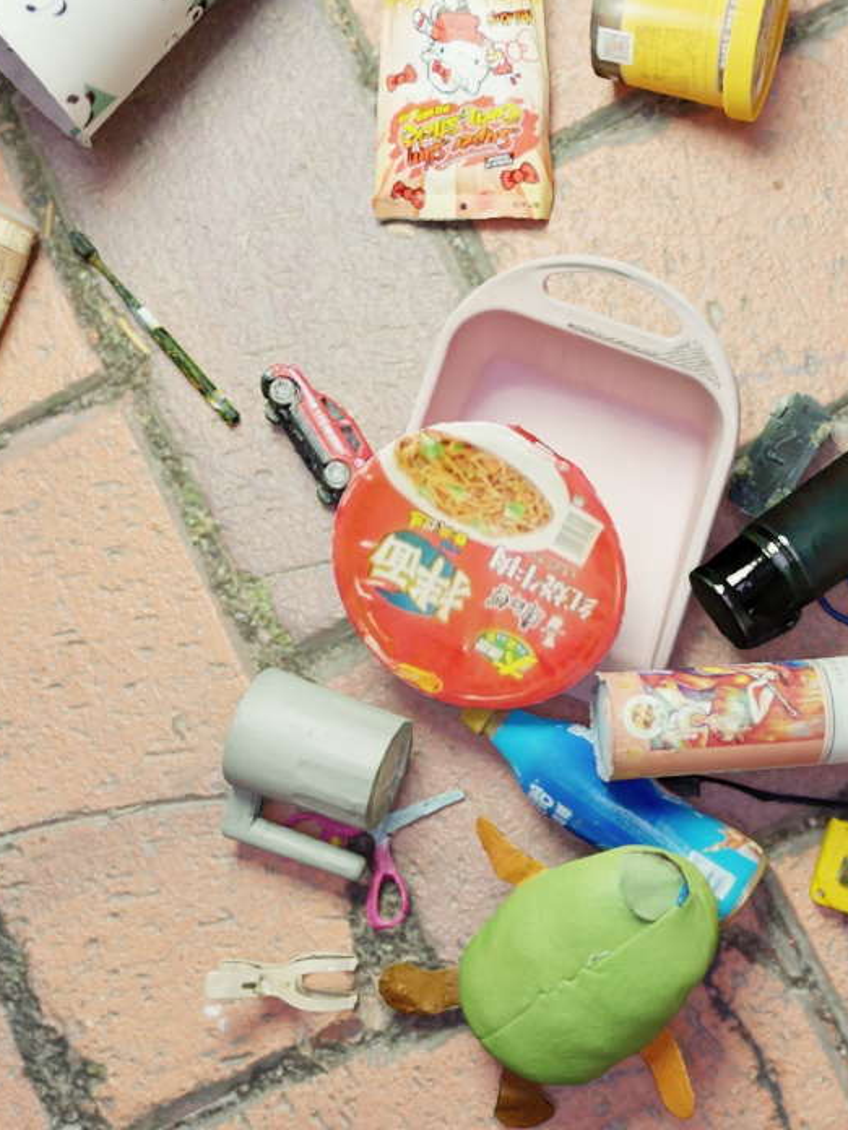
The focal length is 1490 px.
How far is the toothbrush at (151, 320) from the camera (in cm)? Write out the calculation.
Opposite edges: (69, 231), (237, 423)
True span parallel to the image plane ~ 18.3 cm
Apparent span = sqrt((237 - 69)**2 + (423 - 231)**2) = 255 px
Depth = focal length * true span / apparent span = 1490 * 18.3 / 255 = 106.9 cm
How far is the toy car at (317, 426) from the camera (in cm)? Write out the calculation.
Opposite edges: (271, 364), (348, 486)
True span parallel to the image plane ~ 9.9 cm
Apparent span = sqrt((348 - 271)**2 + (486 - 364)**2) = 144 px
Depth = focal length * true span / apparent span = 1490 * 9.9 / 144 = 102.4 cm
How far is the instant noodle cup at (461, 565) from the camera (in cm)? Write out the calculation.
Opposite edges: (332, 565), (624, 565)
True span parallel to the image plane ~ 18.7 cm
Apparent span = 624 - 332 = 292 px
Depth = focal length * true span / apparent span = 1490 * 18.7 / 292 = 95.4 cm
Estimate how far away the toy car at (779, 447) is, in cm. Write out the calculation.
Opposite edges: (815, 399), (741, 512)
True span parallel to the image plane ~ 9.1 cm
Apparent span = sqrt((815 - 741)**2 + (512 - 399)**2) = 135 px
Depth = focal length * true span / apparent span = 1490 * 9.1 / 135 = 100.4 cm
